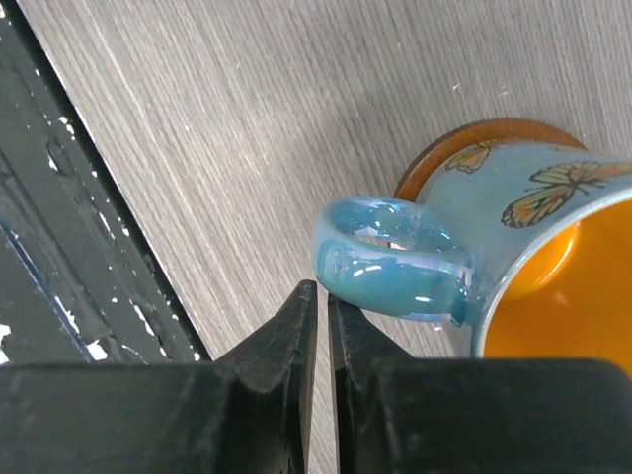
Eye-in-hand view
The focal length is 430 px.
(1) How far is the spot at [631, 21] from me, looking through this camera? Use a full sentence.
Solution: The spot at [631, 21] is at a depth of 18.7 centimeters.
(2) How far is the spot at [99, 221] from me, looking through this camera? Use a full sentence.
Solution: The spot at [99, 221] is at a depth of 22.8 centimeters.
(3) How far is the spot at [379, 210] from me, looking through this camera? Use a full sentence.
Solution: The spot at [379, 210] is at a depth of 17.2 centimeters.
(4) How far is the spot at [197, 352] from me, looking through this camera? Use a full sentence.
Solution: The spot at [197, 352] is at a depth of 24.9 centimeters.
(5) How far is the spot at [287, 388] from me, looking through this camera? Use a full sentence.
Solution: The spot at [287, 388] is at a depth of 7.6 centimeters.
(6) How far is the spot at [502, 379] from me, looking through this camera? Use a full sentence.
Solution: The spot at [502, 379] is at a depth of 3.2 centimeters.
